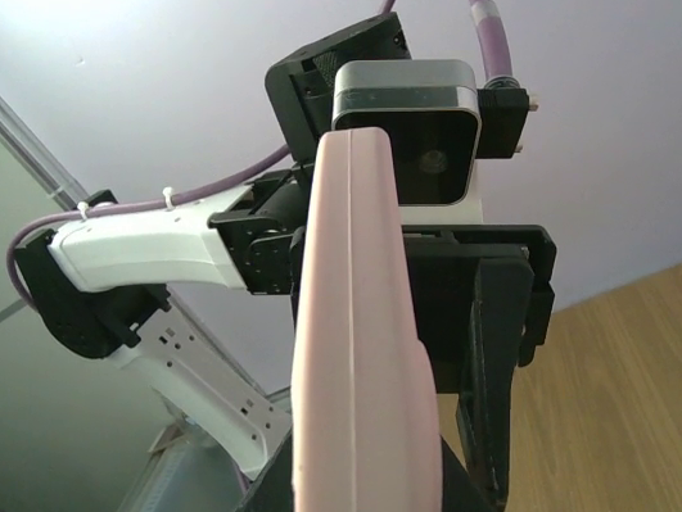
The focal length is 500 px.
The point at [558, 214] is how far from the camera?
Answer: Looks like 66.5 cm.
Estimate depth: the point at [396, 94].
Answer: 14.6 cm.
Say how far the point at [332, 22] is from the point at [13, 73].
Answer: ~42.4 cm
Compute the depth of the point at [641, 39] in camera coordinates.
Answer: The point at [641, 39] sits about 54.8 cm away.
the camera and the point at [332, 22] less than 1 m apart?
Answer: yes
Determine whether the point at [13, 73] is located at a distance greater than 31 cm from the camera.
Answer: yes
